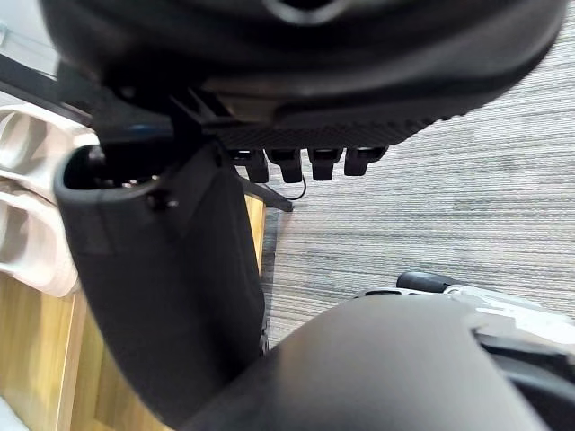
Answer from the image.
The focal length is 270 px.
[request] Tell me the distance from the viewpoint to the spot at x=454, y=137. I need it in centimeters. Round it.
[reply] 56 cm, roughly.
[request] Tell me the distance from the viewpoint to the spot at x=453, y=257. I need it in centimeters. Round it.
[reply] 52 cm, roughly.
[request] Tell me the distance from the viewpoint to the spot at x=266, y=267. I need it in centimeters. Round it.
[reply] 71 cm, roughly.
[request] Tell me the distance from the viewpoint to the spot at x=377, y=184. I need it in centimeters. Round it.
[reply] 61 cm, roughly.
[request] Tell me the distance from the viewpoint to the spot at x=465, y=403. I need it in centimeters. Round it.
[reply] 5 cm, roughly.
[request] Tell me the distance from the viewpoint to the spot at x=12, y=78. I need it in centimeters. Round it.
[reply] 22 cm, roughly.
